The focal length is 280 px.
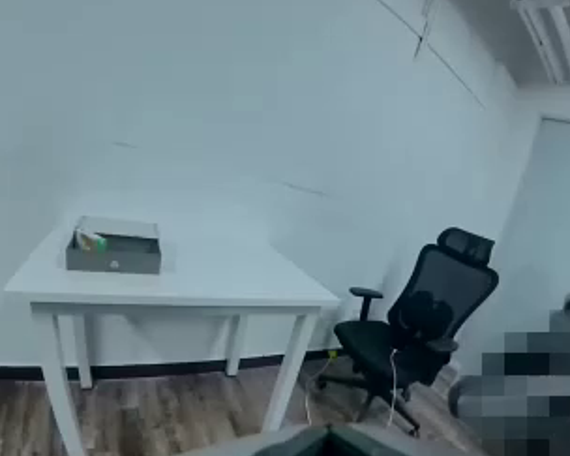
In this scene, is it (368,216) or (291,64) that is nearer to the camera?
(291,64)

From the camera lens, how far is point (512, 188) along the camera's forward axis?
2104 millimetres

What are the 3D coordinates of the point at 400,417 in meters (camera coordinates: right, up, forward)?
(0.695, -1.149, 1.378)

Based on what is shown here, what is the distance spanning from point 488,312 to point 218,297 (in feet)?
8.065

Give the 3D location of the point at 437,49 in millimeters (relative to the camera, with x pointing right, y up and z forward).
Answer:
(947, 1226, 1620)

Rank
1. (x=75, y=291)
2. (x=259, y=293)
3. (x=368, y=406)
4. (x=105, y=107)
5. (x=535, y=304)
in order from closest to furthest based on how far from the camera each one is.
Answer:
(x=75, y=291) < (x=259, y=293) < (x=105, y=107) < (x=368, y=406) < (x=535, y=304)

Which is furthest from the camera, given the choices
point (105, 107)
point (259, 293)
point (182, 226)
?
point (182, 226)

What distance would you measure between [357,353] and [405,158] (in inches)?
48.69

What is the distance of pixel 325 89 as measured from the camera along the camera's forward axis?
4.439ft

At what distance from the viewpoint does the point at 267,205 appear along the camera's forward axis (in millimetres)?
1360

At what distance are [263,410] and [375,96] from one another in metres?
1.763

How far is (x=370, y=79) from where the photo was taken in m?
1.452

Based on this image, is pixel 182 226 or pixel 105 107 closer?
pixel 105 107

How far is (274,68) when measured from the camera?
121.8 cm

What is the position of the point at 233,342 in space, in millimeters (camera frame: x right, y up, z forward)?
(-279, -582, 1379)

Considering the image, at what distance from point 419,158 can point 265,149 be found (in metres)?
1.078

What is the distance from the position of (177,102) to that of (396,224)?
1.443 m

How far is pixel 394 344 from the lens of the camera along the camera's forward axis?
133.7 centimetres

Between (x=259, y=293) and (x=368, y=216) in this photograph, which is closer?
(x=259, y=293)

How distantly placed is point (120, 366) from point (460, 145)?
2.609 meters

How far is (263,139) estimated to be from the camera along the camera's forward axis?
127.6 centimetres

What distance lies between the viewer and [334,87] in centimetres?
137.1

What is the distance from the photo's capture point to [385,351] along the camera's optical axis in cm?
122.7
